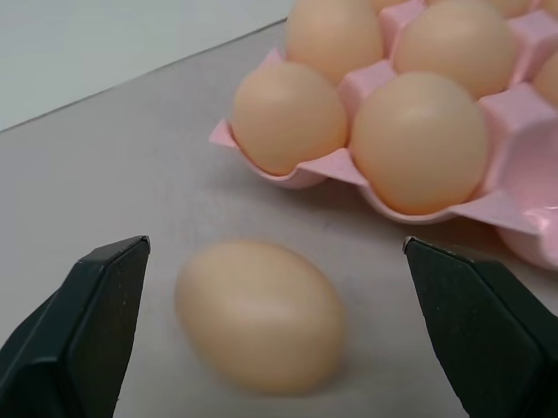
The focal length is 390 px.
(1) Teleop here, how wide is the egg seen at [261, 313] so I can set the jaws?
1: 0.067 metres
2: 0.030 metres
3: 0.045 metres
4: 0.020 metres
Solution: 3: 0.045 metres
